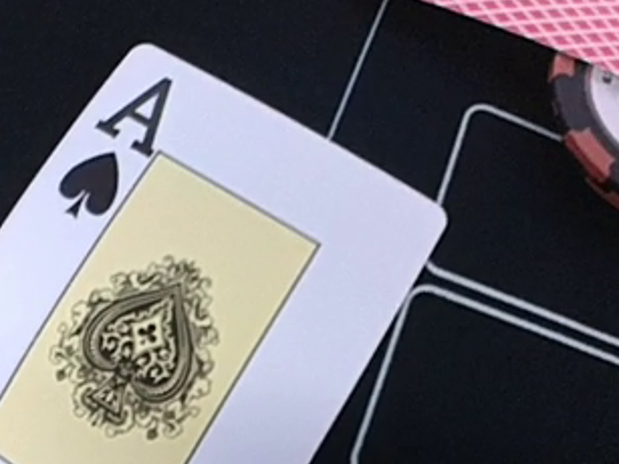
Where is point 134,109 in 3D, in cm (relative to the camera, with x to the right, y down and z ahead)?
(-3.0, -2.1, 11.5)

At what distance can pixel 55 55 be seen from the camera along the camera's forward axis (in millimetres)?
118

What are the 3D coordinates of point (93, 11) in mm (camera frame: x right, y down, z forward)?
(-40, -42, 121)

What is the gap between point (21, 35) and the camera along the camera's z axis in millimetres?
119

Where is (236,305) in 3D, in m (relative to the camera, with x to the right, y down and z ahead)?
(-0.011, 0.011, 0.107)

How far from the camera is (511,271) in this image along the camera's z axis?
0.365ft

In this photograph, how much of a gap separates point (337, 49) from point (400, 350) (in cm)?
5.4

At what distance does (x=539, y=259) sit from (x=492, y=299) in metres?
0.011

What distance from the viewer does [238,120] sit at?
11.6 centimetres

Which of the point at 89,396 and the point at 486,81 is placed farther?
the point at 486,81

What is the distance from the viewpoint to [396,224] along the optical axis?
0.112 m

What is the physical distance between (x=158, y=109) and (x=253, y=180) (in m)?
0.021

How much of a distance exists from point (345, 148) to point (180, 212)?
0.096ft

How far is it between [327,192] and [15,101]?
5.8cm

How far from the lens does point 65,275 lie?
10.6 centimetres

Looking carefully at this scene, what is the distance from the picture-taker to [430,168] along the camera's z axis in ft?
0.380

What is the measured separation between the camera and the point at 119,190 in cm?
11.1

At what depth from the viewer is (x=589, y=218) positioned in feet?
0.378

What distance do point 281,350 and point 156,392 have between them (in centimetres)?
2.0
